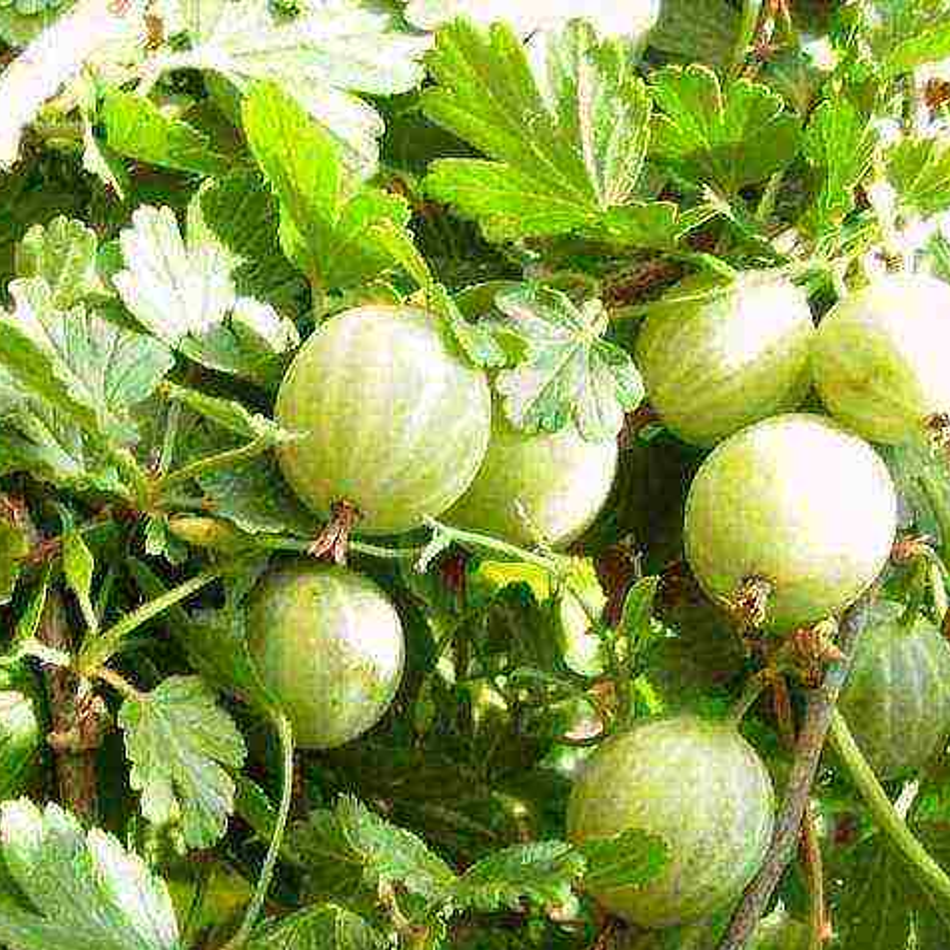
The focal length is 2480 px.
Camera-to-branch at (785, 827) range?
around 236 millimetres
Based on this photo, what's the distance between the branch at (785, 827) and the ripe gooseberry at (382, 418)?
around 58 millimetres
In the actual world, the surface at (112, 28) is how far from the surface at (941, 38)?
around 78 millimetres
Could you estimate how far the ripe gooseberry at (382, 418) is from the camera?
around 215 millimetres
What is the distance between the camera and the surface at (697, 310)?
around 231 millimetres
What's the distance from my viewpoint to the surface at (583, 356)?
around 224 millimetres
How far back from the lens is the surface at (112, 28)?
around 232 millimetres
